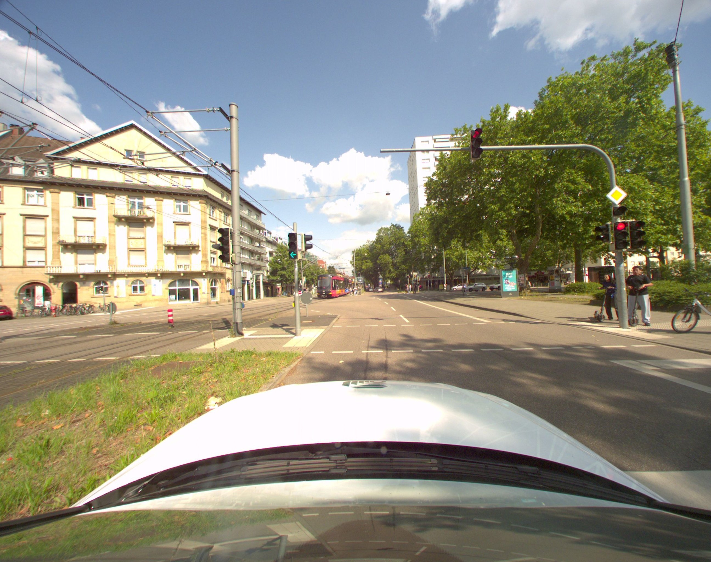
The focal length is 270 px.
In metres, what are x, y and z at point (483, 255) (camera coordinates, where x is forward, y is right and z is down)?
(61.34, 28.28, -5.56)

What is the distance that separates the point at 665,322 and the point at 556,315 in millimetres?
3183

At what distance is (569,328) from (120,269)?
4499cm

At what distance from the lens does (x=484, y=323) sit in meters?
9.96

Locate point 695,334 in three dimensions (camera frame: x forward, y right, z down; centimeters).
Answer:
(658, 829, 135)

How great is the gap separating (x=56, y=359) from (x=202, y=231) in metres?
35.4

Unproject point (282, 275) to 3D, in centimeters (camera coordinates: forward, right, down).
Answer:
(6923, -2034, -93)

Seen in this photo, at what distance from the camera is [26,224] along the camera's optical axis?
30.8m

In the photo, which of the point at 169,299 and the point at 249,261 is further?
the point at 249,261

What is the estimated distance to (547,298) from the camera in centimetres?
1957

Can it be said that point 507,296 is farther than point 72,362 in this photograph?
Yes

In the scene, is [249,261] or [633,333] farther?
[249,261]

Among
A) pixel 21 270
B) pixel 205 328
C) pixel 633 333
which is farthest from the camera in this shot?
pixel 21 270

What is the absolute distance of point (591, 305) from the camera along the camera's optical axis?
1361cm

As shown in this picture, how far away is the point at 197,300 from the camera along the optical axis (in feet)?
122

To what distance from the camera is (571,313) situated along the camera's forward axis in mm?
11298

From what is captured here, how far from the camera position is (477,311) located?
15.1m

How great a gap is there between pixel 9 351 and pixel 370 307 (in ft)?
53.0

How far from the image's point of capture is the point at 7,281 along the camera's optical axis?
29.9m

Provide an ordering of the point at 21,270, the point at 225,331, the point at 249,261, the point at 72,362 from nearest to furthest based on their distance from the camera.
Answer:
the point at 72,362
the point at 225,331
the point at 21,270
the point at 249,261

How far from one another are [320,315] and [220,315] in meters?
8.14

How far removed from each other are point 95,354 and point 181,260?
114 feet

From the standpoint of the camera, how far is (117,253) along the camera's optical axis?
3386cm
